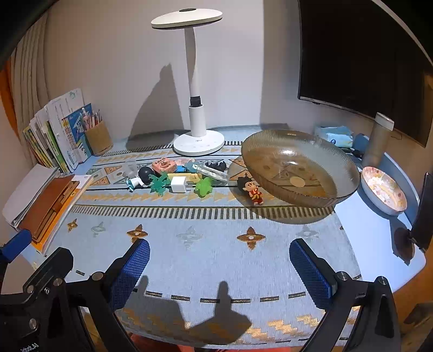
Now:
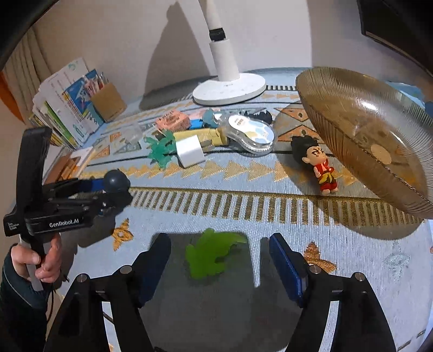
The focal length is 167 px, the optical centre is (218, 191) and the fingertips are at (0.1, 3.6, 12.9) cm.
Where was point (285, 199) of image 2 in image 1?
[234, 209]
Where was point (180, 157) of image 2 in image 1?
[172, 189]
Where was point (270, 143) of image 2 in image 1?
[225, 181]
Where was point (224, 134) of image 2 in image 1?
[200, 176]
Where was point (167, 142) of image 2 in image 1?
[163, 179]
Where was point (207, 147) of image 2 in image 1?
[189, 183]
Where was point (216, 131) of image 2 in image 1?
[195, 175]
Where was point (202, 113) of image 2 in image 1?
[183, 161]
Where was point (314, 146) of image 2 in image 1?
[249, 181]
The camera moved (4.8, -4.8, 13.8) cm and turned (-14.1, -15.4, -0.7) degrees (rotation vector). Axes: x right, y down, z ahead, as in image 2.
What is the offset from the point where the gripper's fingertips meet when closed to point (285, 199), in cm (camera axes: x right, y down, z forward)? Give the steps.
In image 1: (234, 209)
Lens distortion: small
With the camera's turn undone = (234, 209) rotated by (14.1, 15.4, 0.7) degrees = (282, 168)
Parallax in y = 168 - 199 = -31 px
Pixels from centre = 168 - 191 = -23 px
Depth = (focal length × move down - pixels from centre × move ahead) / parallax = (167 × (-4.8) - (-23) × 13.8) / (-31) = (-801.6 - (-317.4)) / (-31) = -484.2 / (-31) = 15.6 cm
Right of the camera ≈ 6.6 cm
Down from the camera ≈ 0.8 cm
Offset = (right, down, depth) - fingertips = (6.6, 0.8, 15.6) - (0.1, 3.6, 12.9) = (6.5, -2.8, 2.7) cm
Between the fingers? no
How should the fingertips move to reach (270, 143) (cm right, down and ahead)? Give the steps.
In image 1: (225, 181)
Lens distortion: small
With the camera's turn undone = (225, 181) rotated by (14.1, 15.4, 0.7) degrees = (274, 137)
Parallax in y = 137 - 143 = -6 px, too small to triangulate
Depth by eye ≈ 17.4 cm
Right of the camera ≈ 5.8 cm
Down from the camera ≈ -5.4 cm
Offset = (right, down, depth) - fingertips = (5.8, -5.4, 17.4) - (0.1, 3.6, 12.9) = (5.7, -9.0, 4.5) cm
Between the fingers? no
